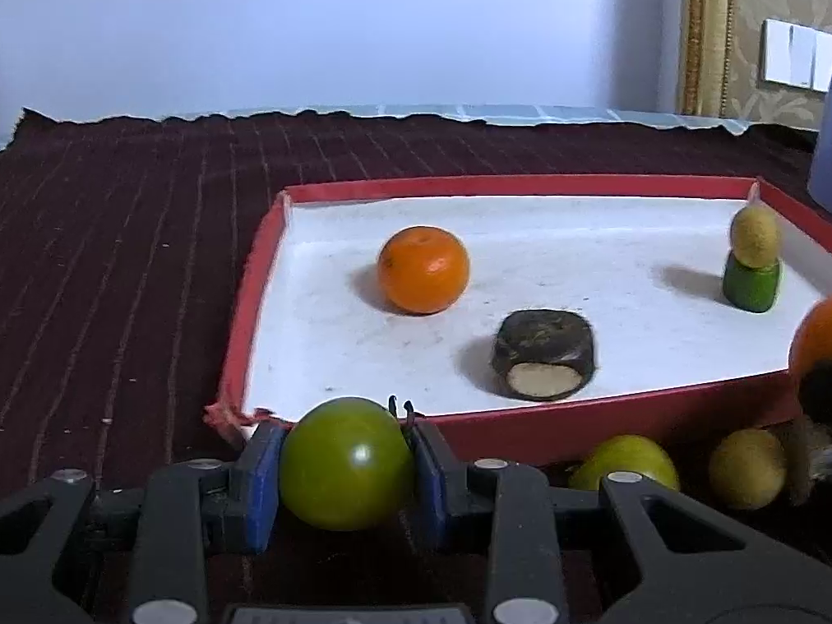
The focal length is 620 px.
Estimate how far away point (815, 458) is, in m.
0.15
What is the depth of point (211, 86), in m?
0.96
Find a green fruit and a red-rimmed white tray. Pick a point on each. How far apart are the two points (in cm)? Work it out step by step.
Green fruit: pixel (345, 461), depth ≈ 12.9 cm
Red-rimmed white tray: pixel (624, 250), depth ≈ 32.9 cm
Gap across the image ≈ 17.0 cm
Depth gap = 32.9 - 12.9 = 20.0 cm
Total distance = √(gap across the image² + depth gap²) = √(17.0² + 20.0²) = 26.2 cm
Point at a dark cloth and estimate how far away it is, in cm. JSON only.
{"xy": [48, 324], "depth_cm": 28.5}
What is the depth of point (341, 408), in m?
0.14
